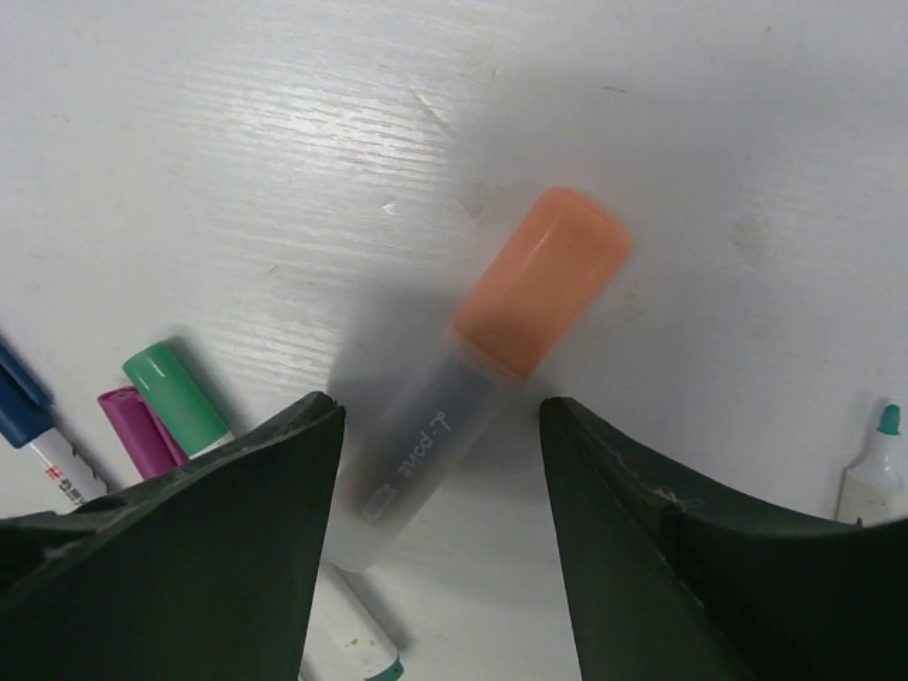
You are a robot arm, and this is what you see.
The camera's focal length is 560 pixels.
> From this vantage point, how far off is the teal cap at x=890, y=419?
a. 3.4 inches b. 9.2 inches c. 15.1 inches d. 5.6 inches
d
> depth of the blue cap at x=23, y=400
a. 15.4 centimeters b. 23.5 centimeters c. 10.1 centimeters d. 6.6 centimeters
a
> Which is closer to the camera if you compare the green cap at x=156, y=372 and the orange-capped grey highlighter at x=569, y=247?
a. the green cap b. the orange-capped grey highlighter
b
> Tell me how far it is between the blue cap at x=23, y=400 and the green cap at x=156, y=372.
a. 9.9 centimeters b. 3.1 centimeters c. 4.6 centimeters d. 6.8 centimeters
c
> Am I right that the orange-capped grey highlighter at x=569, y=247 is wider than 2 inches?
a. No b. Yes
a
